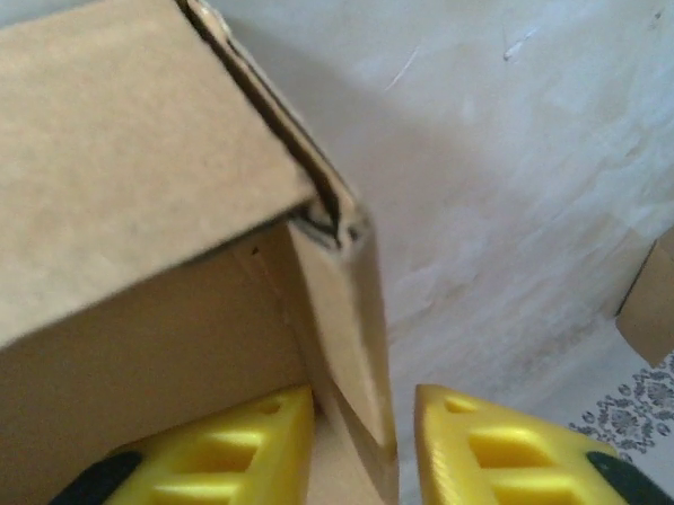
Left or right: where is the box at (219, 321) relative to the jaws?
A) left
B) right
A)
How far away along the pointing direction is the box at (219, 321) from the gripper fingertips? No need to be exact.
2 cm
